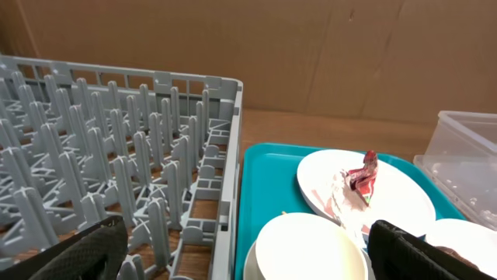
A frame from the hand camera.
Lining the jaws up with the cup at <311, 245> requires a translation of 4.8 cm right and 8.2 cm down.
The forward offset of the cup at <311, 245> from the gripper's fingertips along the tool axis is 6.5 cm.
